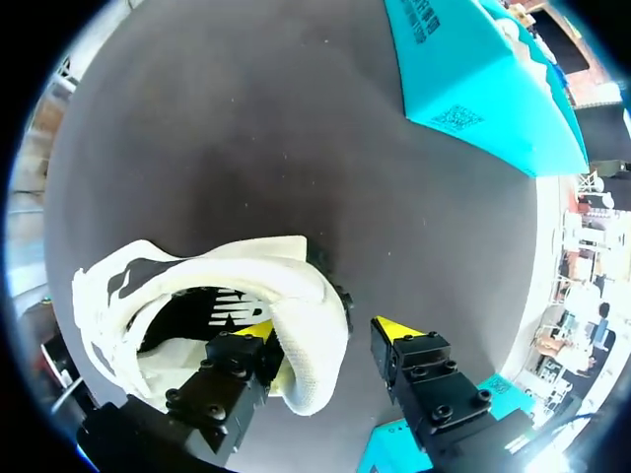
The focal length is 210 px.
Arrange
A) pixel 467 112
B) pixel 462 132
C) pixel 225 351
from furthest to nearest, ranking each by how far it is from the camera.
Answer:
pixel 462 132 > pixel 467 112 > pixel 225 351

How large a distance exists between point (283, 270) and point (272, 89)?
6.79 inches

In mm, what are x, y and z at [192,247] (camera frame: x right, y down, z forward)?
(-120, 5, 154)

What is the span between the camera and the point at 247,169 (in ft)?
0.516

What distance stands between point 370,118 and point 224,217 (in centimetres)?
16.1

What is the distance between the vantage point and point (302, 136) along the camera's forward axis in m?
0.162

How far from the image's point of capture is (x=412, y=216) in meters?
0.188

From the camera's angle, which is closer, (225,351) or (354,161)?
(225,351)

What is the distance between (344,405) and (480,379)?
291mm

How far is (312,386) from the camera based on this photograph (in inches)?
2.39

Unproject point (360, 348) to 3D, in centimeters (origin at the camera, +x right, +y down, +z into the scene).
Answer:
(3.2, 10.9, 19.3)

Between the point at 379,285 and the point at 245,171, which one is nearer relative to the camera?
the point at 245,171

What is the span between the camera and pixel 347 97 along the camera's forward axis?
0.165 m

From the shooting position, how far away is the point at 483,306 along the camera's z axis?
0.740ft

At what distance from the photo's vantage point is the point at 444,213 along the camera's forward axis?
0.641 ft

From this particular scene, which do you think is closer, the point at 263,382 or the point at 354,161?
the point at 263,382

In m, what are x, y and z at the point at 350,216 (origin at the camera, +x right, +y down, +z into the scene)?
(0.018, -0.023, 0.177)

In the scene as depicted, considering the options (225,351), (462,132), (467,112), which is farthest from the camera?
(462,132)

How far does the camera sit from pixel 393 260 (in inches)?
7.44

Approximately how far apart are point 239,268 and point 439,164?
21.1cm

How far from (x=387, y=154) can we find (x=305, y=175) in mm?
81

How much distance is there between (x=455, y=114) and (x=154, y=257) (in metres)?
0.305

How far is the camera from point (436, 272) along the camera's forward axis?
20.0 cm
